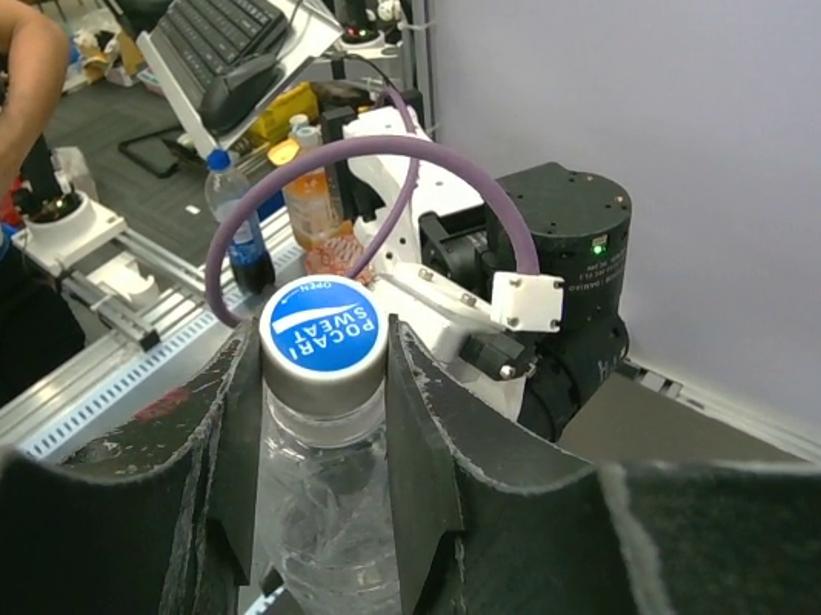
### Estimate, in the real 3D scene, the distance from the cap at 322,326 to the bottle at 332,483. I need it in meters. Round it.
roughly 0.05m

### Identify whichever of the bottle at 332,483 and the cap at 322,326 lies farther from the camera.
Looks like the bottle.

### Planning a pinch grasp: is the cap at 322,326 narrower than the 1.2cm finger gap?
No

